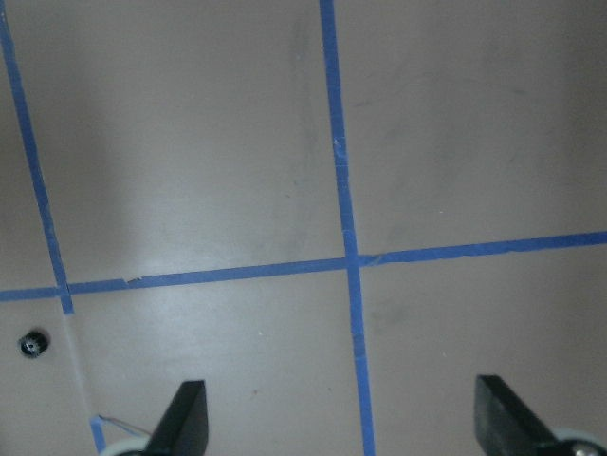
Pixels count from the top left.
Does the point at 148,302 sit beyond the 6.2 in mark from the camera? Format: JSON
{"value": true}
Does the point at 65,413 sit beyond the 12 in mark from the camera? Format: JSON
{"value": true}
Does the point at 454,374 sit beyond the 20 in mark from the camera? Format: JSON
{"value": false}
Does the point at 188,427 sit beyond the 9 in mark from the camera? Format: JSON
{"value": false}
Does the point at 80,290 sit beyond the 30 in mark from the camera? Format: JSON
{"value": false}
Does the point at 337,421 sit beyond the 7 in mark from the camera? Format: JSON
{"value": true}
